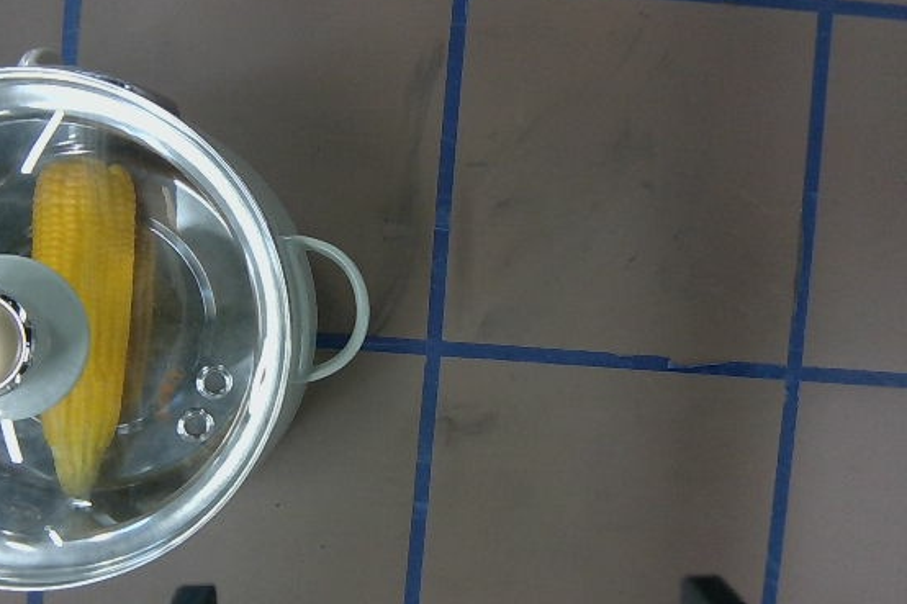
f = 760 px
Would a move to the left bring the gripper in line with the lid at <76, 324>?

yes

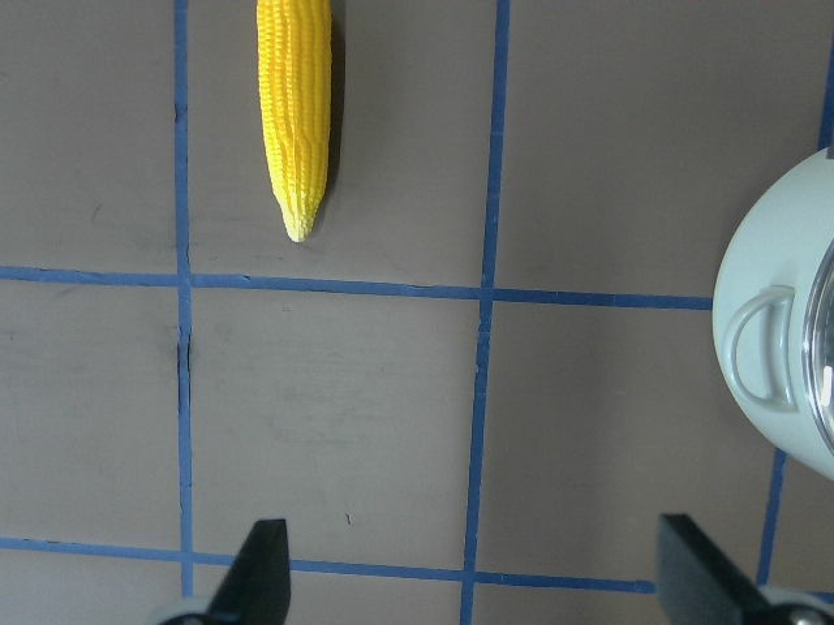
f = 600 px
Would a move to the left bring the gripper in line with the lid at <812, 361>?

no

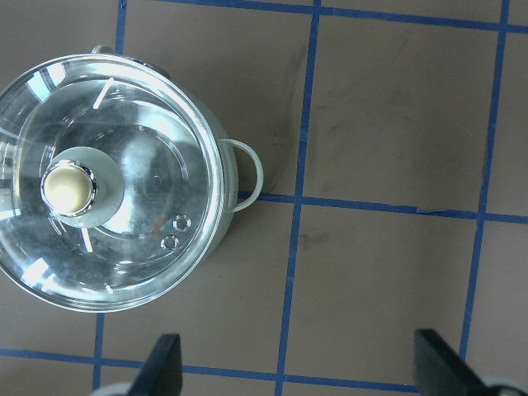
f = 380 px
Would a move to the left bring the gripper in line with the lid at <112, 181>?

yes

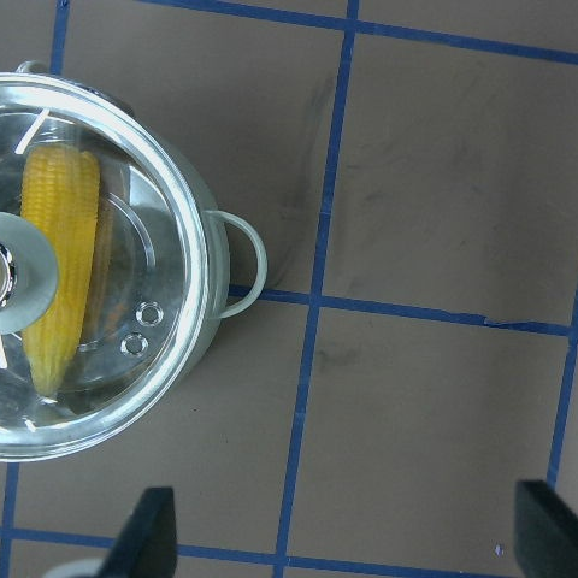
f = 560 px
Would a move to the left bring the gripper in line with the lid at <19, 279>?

yes

